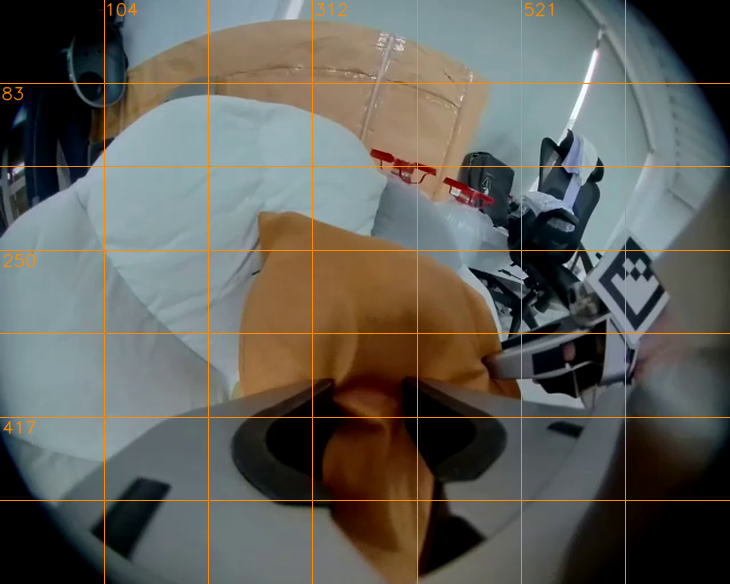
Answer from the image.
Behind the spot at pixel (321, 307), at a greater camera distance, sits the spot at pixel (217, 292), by 5.4 cm.
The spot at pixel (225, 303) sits 16.0 cm from the camera.
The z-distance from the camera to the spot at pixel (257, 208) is 17.5 cm.
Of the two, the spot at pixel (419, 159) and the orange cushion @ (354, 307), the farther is the spot at pixel (419, 159).
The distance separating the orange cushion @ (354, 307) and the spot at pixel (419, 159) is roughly 71.9 cm.
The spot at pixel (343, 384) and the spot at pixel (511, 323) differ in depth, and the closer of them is the spot at pixel (343, 384).
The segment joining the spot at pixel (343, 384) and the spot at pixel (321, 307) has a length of 4.6 cm.
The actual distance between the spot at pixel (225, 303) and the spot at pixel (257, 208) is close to 11.9 cm.
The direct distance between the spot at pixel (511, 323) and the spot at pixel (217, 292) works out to 104.0 cm.
